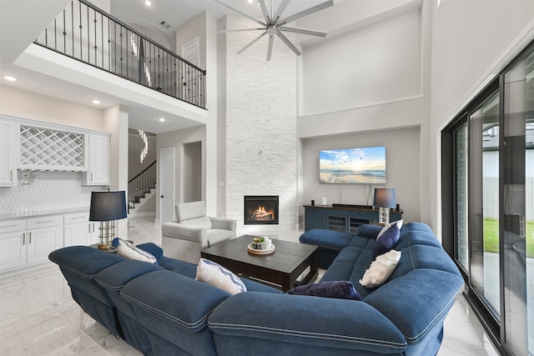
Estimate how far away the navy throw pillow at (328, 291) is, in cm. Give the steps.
Opposite edges: (287, 291), (360, 297)
Real span ≈ 38.2 cm
Span in the image = √((360 - 287)² + (297 - 291)²) = 73 px
Focal length ≈ 230 px
Distance = focal length × real span / span in the image = 230 × 38.2 / 73 = 120.4 cm
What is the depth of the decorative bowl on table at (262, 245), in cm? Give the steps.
Opposite edges: (247, 246), (274, 245)
Real span ≈ 35.4 cm
Span in the image = √((274 - 247)² + (246 - 245)²) = 27 px
Distance = focal length × real span / span in the image = 230 × 35.4 / 27 = 301.6 cm
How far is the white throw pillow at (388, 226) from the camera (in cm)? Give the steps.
Opposite edges: (376, 240), (403, 219)
Real span ≈ 39.2 cm
Span in the image = √((403 - 376)² + (240 - 219)²) = 34 px
Distance = focal length × real span / span in the image = 230 × 39.2 / 34 = 265.2 cm
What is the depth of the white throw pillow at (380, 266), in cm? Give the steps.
Opposite edges: (396, 250), (367, 288)
Real span ≈ 36.4 cm
Span in the image = √((396 - 367)² + (288 - 250)²) = 48 px
Distance = focal length × real span / span in the image = 230 × 36.4 / 48 = 174.4 cm
